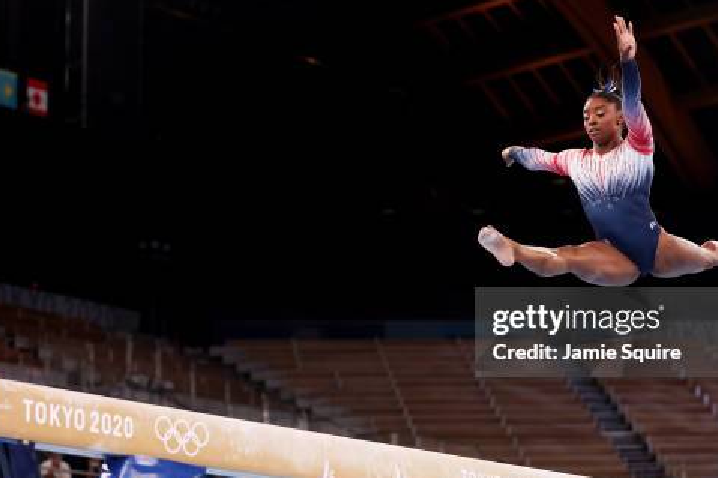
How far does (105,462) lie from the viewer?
7.88 metres

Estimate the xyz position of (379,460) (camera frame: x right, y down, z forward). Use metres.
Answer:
(0.12, 1.27, 8.77)

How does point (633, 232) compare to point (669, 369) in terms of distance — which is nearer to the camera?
point (633, 232)

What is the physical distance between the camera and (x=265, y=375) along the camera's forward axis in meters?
26.1

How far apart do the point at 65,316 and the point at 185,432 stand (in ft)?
60.4

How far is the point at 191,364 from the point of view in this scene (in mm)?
25219

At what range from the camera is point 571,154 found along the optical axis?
10.1 metres

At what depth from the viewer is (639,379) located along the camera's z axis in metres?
25.0

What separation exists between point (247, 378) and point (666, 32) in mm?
9208

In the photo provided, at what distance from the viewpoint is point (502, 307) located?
510 inches

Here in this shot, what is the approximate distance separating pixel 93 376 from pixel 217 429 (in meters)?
13.8

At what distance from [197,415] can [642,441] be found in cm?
1670

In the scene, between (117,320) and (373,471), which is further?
(117,320)

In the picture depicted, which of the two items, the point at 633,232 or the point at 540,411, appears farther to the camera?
the point at 540,411

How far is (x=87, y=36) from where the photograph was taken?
70.6 ft

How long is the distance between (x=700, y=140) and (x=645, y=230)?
48.5 ft

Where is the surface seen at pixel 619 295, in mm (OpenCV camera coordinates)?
(2115, 457, 12319)

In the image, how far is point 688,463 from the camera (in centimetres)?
2264

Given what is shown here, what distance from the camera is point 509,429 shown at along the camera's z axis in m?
24.1

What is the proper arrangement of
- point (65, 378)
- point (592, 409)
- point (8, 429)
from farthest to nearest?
point (592, 409), point (65, 378), point (8, 429)

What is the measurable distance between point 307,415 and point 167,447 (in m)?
16.6

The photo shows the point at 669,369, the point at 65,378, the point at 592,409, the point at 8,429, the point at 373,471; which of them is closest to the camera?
the point at 8,429

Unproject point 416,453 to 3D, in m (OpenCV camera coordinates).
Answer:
(0.34, 1.26, 8.96)
